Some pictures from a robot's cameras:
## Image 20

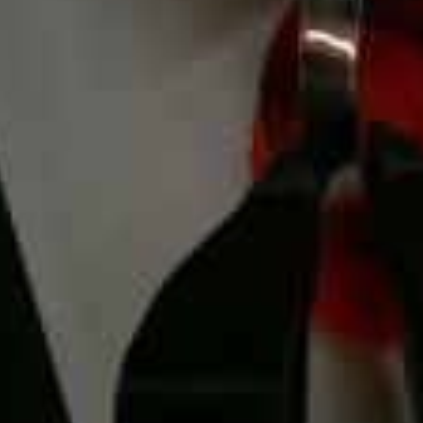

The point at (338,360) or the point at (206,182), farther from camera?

The point at (206,182)

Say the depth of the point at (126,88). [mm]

190 millimeters

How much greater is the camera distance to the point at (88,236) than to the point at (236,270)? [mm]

87 millimeters

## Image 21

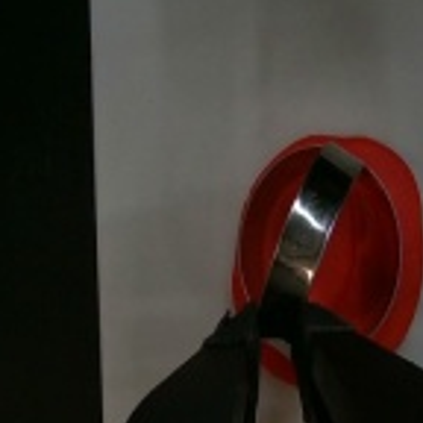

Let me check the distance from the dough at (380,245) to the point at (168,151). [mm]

102 millimeters

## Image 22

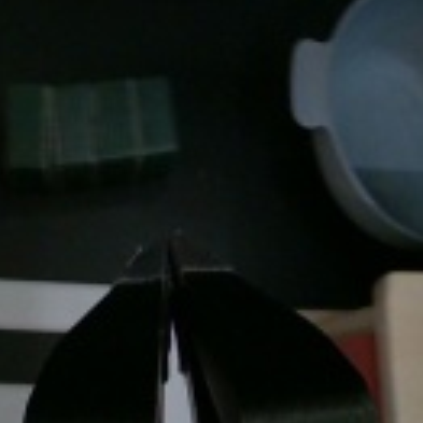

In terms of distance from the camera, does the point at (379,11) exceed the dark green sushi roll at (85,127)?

Yep

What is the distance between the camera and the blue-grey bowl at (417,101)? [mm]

362 millimeters

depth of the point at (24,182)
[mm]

284 millimeters

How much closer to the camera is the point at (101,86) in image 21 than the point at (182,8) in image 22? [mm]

108 millimeters

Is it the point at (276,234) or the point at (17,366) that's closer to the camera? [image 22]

The point at (17,366)

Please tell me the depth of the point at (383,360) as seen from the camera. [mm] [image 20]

146 millimeters

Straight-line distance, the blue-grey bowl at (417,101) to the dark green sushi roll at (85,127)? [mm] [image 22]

225 millimeters

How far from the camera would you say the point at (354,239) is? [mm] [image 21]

185 millimeters

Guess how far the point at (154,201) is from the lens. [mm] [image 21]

222 millimeters

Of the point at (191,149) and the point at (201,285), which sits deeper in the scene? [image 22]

The point at (191,149)

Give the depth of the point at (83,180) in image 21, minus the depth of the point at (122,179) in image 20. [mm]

52 millimeters

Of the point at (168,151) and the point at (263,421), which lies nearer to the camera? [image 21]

The point at (263,421)

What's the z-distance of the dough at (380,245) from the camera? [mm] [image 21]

179 millimeters

